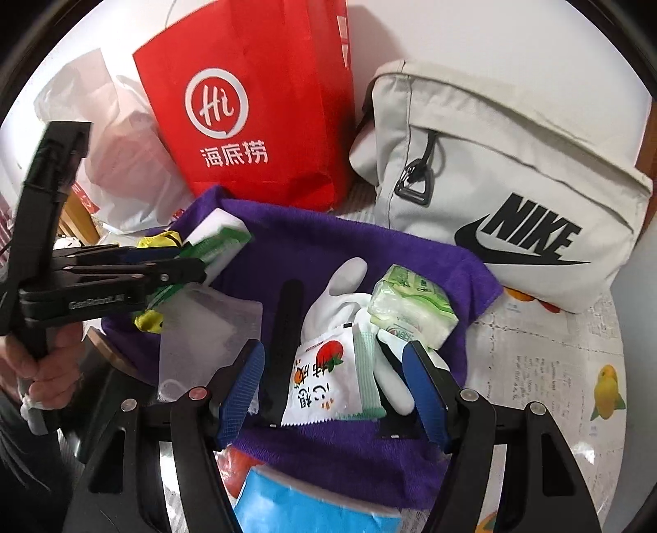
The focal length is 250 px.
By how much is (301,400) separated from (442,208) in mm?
183

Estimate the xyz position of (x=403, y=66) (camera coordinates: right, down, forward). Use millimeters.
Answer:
(56, -172, 145)

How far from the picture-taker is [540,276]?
0.580ft

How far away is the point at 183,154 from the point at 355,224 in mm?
245

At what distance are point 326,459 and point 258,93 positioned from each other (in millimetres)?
305

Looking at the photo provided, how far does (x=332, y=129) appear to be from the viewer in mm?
218

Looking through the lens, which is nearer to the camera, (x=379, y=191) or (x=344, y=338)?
(x=344, y=338)

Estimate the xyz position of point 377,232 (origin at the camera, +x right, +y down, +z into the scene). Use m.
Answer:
(0.040, -0.042, 0.227)

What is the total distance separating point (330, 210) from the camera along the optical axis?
29.1cm

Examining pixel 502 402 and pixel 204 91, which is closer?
pixel 502 402

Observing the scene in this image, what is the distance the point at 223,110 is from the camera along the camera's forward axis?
19.8cm

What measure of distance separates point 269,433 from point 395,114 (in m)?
0.274

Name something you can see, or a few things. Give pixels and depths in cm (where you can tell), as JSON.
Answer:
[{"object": "white glove", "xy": [345, 287], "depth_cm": 20.6}, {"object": "red paper bag", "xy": [255, 123], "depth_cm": 20.7}, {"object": "purple towel", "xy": [312, 242], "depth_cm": 25.6}, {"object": "blue pack", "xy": [312, 509]}, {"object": "black strap", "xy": [288, 328], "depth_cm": 21.1}, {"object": "grey Nike bag", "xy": [513, 185], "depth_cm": 15.0}]

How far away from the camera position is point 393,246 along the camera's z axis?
22.3cm

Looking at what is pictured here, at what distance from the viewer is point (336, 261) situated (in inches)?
9.64

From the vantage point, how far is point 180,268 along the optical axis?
17.1cm

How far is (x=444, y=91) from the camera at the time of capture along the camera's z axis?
14.3 centimetres

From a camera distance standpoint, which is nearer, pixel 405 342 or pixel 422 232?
pixel 405 342
